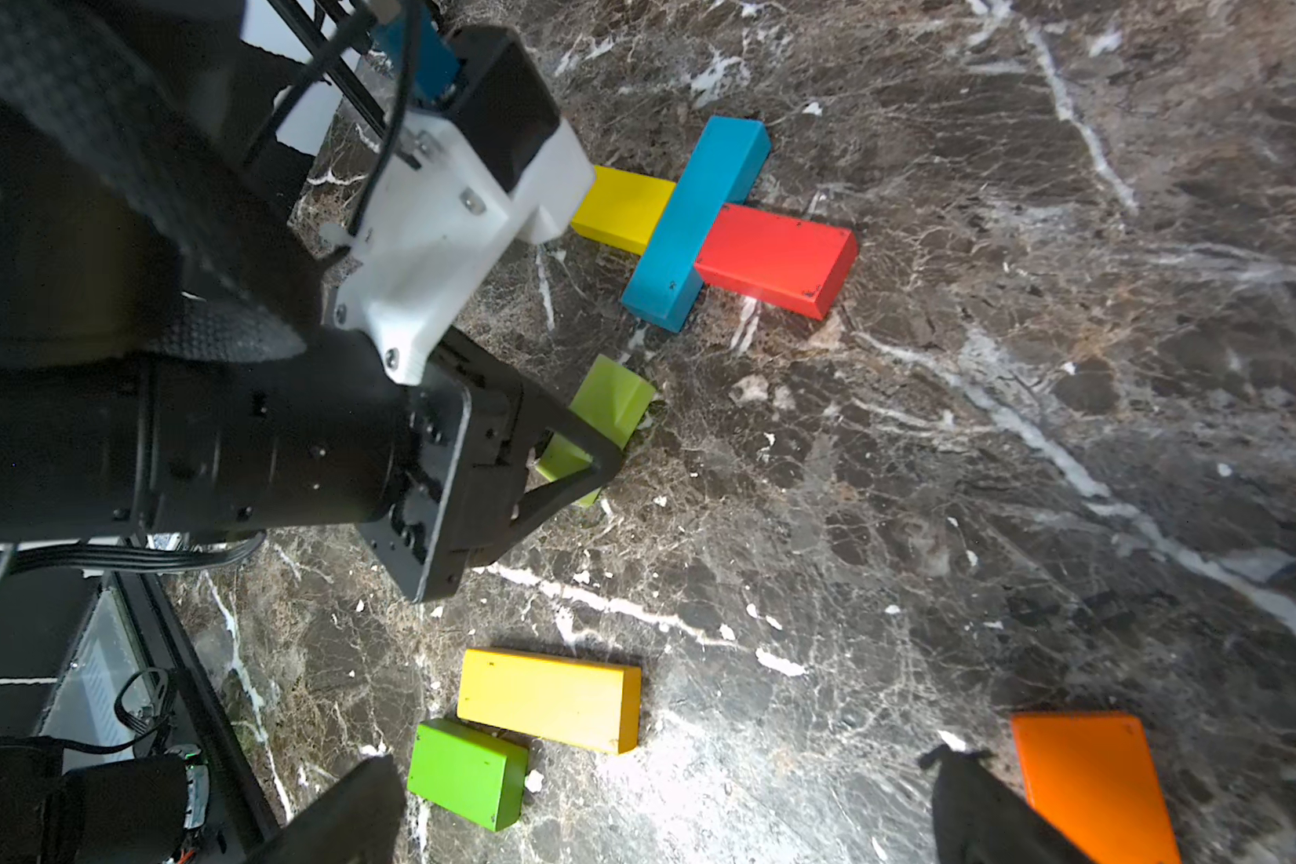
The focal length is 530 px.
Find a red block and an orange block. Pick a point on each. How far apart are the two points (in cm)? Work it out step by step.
Red block: pixel (780, 260), depth ~ 21.1 cm
Orange block: pixel (1083, 754), depth ~ 14.0 cm
Gap across the image ~ 16.2 cm
Depth gap = 21.1 - 14.0 = 7.1 cm
Total distance = sqrt(gap across the image**2 + depth gap**2) = sqrt(16.2**2 + 7.1**2) = 17.7 cm
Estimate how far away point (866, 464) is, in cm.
19.5
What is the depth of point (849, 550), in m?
0.191
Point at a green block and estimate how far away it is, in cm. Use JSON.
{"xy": [467, 774], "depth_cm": 23.7}
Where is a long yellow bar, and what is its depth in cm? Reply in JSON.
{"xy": [571, 701], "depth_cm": 21.8}
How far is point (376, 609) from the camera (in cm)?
31.4
